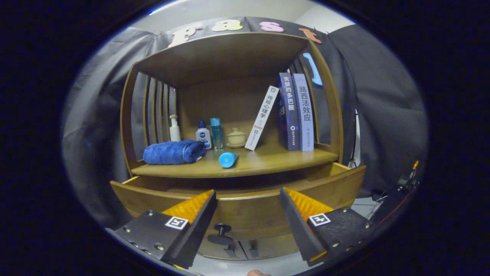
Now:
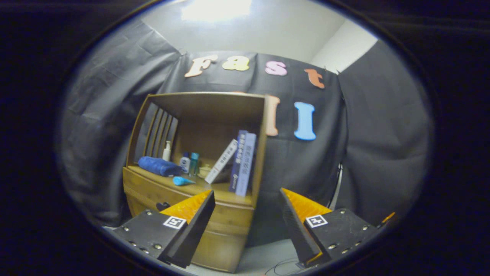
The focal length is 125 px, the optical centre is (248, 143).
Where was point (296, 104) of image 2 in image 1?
[303, 54]
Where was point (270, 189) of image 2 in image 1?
hidden
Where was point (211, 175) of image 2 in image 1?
[253, 138]
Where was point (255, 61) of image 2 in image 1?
[246, 22]
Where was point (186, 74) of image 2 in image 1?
[169, 45]
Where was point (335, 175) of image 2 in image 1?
[353, 121]
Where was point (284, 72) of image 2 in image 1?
[281, 29]
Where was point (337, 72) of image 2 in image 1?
[326, 32]
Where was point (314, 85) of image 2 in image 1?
[311, 39]
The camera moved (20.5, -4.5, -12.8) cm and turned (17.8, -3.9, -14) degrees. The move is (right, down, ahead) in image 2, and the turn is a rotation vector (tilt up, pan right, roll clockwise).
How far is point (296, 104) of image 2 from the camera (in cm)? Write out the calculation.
Match in image 1: (303, 54)
Lens distortion: too large to triangulate
Depth ≈ 85.7 cm
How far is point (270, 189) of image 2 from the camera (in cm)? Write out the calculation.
Match in image 1: hidden, so can't triangulate
Depth ≈ 72.5 cm
